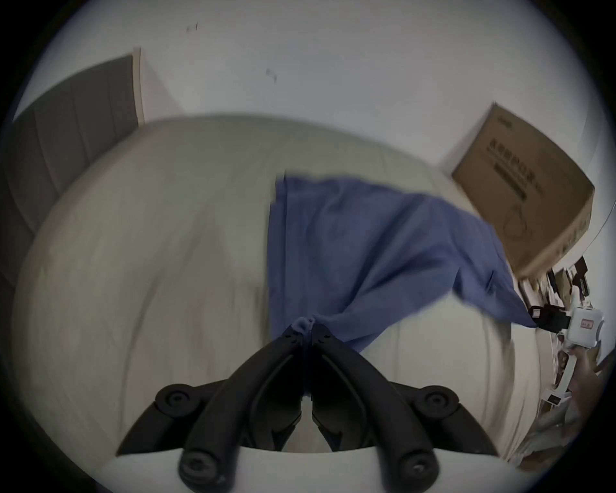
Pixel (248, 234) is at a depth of 21.3 cm.
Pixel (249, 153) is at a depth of 33.7 cm.
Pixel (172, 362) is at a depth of 11.1 cm.
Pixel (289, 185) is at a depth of 27.5 cm.
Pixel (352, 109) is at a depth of 54.3 cm.
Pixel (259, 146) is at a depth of 36.5 cm.
